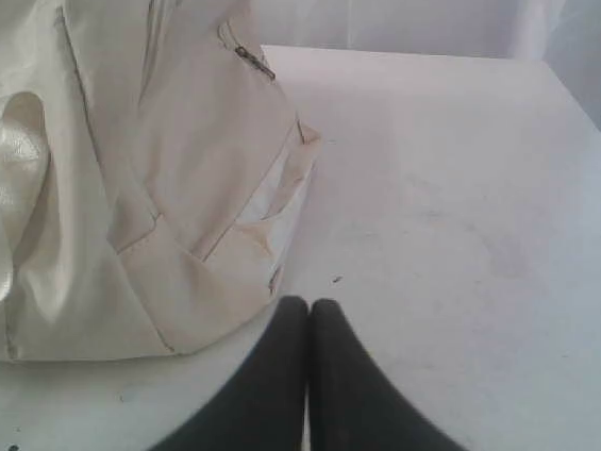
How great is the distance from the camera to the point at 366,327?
33.1cm

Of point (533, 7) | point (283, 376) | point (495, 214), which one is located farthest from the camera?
point (533, 7)

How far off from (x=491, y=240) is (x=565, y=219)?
0.070 m

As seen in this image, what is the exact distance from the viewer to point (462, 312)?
13.44 inches

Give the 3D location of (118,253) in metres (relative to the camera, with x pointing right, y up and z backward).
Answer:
(-0.088, -0.013, -0.256)

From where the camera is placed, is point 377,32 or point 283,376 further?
point 377,32

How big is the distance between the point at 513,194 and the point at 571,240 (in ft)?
0.210

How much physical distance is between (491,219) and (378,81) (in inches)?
10.62

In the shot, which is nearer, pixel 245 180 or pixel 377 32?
pixel 245 180

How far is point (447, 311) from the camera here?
34.1 cm

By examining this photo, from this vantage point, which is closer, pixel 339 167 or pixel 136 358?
pixel 136 358

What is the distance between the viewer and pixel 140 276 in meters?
0.268

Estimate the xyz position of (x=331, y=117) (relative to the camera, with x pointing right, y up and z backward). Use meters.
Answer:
(0.033, 0.114, -0.548)

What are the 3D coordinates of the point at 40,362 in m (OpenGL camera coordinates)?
(-0.148, -0.078, -0.309)

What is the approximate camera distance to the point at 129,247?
262mm

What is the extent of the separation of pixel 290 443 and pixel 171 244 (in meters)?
0.227

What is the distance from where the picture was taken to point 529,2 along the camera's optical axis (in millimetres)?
668

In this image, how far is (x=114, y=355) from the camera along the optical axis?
0.932 feet

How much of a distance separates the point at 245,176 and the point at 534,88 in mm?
419

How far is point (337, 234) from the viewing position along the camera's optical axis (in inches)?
15.79

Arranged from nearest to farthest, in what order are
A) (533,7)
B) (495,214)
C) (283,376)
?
(283,376) → (495,214) → (533,7)

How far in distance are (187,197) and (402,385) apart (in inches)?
6.38

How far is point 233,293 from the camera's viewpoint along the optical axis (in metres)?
0.304
